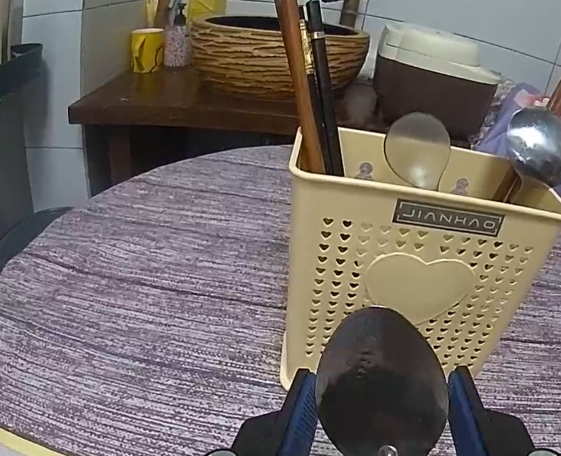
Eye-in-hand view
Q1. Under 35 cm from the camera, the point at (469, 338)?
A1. Yep

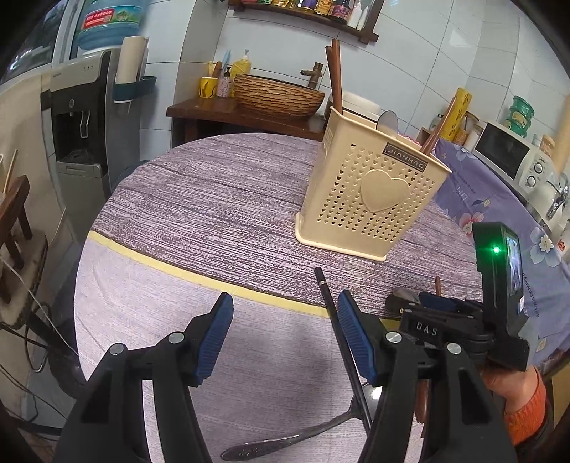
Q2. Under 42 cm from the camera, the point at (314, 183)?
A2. Yep

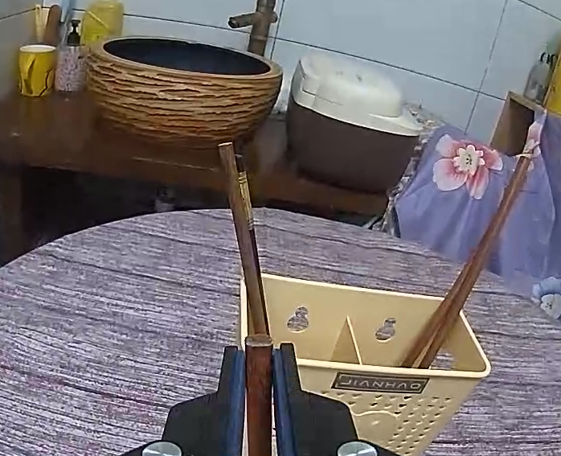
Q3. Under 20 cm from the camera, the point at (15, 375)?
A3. Nope

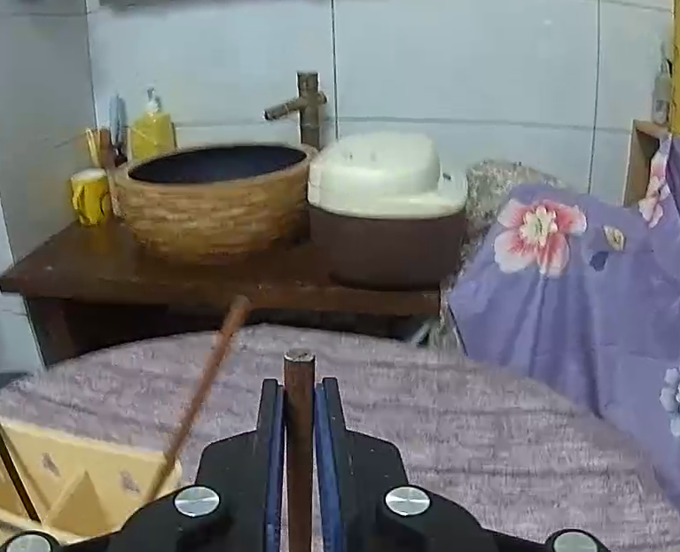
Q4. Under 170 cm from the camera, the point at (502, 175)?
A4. Yep

